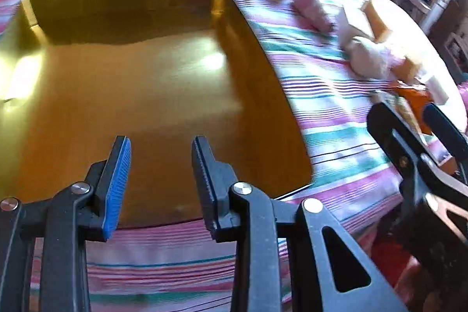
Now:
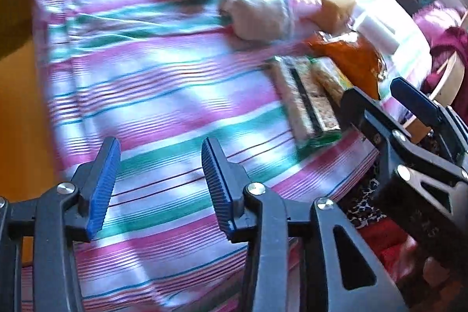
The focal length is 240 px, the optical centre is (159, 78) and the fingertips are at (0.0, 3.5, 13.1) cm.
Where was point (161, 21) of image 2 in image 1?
[307, 44]
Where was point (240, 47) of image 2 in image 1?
[355, 78]
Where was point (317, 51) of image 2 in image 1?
[397, 92]
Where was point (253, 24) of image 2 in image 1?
[367, 64]
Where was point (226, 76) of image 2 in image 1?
[351, 95]
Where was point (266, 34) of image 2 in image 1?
[372, 73]
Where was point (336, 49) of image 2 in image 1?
[410, 93]
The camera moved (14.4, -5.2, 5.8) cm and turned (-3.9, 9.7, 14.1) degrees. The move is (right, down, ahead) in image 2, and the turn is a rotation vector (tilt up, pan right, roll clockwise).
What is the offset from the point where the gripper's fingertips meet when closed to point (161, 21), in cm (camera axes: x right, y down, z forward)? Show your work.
In image 1: (307, 44)
Lens distortion: too large to triangulate
Depth by eye ≈ 27.4 cm
Right of the camera ≈ 0.2 cm
Down from the camera ≈ -6.7 cm
Offset = (right, down, depth) - fingertips = (0.2, -6.7, 27.4) - (0.0, 3.5, 13.1) = (0.2, -10.2, 14.3) cm
Between the fingers? no
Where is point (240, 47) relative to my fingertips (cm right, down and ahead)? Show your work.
In image 1: (355, 78)
Lens distortion: too large to triangulate
Depth by eye ≈ 25.7 cm
Right of the camera ≈ 9.1 cm
Down from the camera ≈ -3.5 cm
Offset = (right, down, depth) - fingertips = (9.1, -3.5, 25.7) - (0.0, 3.5, 13.1) = (9.1, -7.0, 12.6) cm
Between the fingers? no
